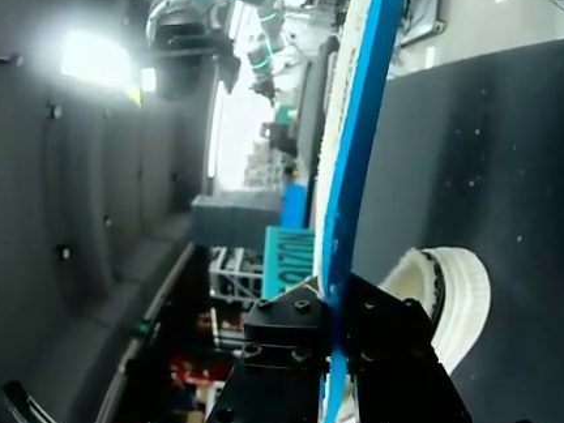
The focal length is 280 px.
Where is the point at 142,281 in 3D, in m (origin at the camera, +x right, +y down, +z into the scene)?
(-2.136, 1.088, 3.725)

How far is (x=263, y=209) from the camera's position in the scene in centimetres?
193.6

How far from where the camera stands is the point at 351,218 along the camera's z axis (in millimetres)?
77

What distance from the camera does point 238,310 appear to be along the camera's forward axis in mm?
4578

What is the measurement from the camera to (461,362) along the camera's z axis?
16.2cm

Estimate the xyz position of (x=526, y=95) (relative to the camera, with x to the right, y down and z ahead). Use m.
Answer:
(0.156, -0.072, 0.114)

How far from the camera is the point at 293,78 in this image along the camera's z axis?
472.9 cm

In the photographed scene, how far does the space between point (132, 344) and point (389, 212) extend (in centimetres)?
412.9

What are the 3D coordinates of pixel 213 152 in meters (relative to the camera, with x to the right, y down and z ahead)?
(-1.522, -1.245, 5.804)

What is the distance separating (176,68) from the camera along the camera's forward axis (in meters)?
0.299

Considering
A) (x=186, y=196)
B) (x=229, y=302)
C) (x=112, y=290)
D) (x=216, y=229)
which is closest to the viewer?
(x=216, y=229)

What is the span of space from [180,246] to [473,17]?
5257 mm

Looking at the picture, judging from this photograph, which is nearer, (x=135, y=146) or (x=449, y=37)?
(x=449, y=37)

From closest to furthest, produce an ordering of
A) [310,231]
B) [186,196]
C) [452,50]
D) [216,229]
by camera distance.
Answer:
1. [310,231]
2. [452,50]
3. [216,229]
4. [186,196]

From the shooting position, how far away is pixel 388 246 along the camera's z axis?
335mm

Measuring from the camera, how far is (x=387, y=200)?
35.2cm

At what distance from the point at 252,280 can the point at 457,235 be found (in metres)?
4.310

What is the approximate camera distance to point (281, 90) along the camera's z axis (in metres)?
4.824

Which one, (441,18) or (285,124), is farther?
(285,124)

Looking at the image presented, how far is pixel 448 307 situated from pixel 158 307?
14.525ft

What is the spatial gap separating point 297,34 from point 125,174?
12.355ft

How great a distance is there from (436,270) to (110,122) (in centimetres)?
388.1

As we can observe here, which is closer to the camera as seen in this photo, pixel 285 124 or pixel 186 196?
pixel 285 124
